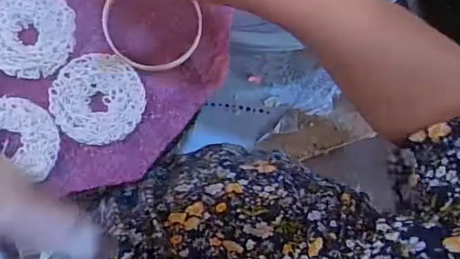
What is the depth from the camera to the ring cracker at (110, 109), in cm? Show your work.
Opposite edges: (48, 99), (146, 99)
True size across the line of sight ≈ 8.8 cm
Size in the image = 146 − 48 = 98 px
Focal length ≈ 470 px
Depth = focal length × true size ÷ size in the image = 470 × 8.8 ÷ 98 = 42.2 cm
